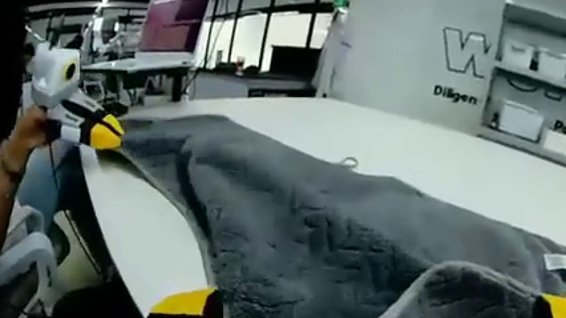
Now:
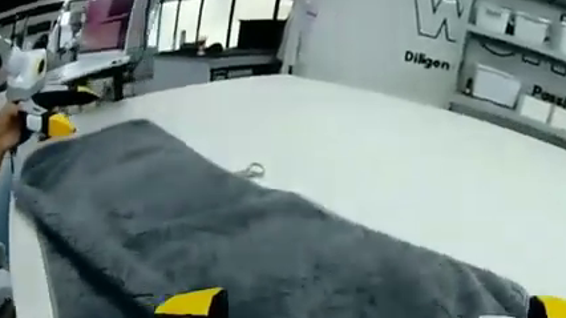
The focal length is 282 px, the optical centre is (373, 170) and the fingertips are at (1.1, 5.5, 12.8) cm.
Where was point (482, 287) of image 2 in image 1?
[540, 242]
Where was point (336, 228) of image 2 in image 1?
[432, 202]
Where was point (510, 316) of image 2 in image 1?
[565, 255]
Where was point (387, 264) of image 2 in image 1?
[473, 225]
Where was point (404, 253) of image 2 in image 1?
[482, 220]
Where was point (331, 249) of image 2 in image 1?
[433, 213]
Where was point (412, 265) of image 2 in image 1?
[490, 227]
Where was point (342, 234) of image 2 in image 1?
[437, 206]
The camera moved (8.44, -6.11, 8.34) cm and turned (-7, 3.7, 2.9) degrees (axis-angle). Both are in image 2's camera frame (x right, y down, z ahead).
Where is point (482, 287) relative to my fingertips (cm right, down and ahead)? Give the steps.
In image 1: (540, 242)
Lens distortion: significant, but it mostly cancels in the depth
Corrected for the turn = (540, 242) rotated by (7, -3.7, -2.9) degrees = (515, 197)
Disparity in y = 197 - 287 = -90 px
Pixels from centre = 197 - 170 = 27 px
Depth = (focal length * move down - pixels from centre * move ahead) / disparity = (282 * (-6.11) - 27 * 8.34) / (-90) = (-1723.02 - 225.18) / (-90) = -1948.2 / (-90) = 21.6 cm
Right of the camera: about 9.5 cm
Down from the camera: about 10.1 cm
From the fingertips = (right, down, depth) - fingertips = (9.5, 10.1, 21.6) - (1.1, 5.5, 12.8) = (8.4, 4.6, 8.8) cm
Between the fingers? no
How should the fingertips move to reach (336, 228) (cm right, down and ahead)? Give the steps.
In image 1: (432, 202)
Lens distortion: small
Corrected for the turn = (432, 202) rotated by (7, -3.7, -2.9) degrees = (414, 165)
Disparity in x = 414 - 336 = 78 px
Pixels from centre = 414 - 373 = 41 px
Depth = (focal length * move right - pixels from centre * move ahead) / disparity = (282 * 8.44 - 41 * 8.34) / 78 = (2380.08 - 341.94) / 78 = 2038.14 / 78 = 26.1 cm
Right of the camera = (x - centre x) * depth / focal length = (336 - 373) * 26.1 / 282 = -3.4 cm
Down from the camera = (y - centre y) * depth / focal length = (228 - 170) * 26.1 / 282 = 5.4 cm
From the fingertips = (right, down, depth) - fingertips = (-3.4, 5.4, 26.1) - (1.1, 5.5, 12.8) = (-4.5, -0.1, 13.3) cm
Between the fingers? no
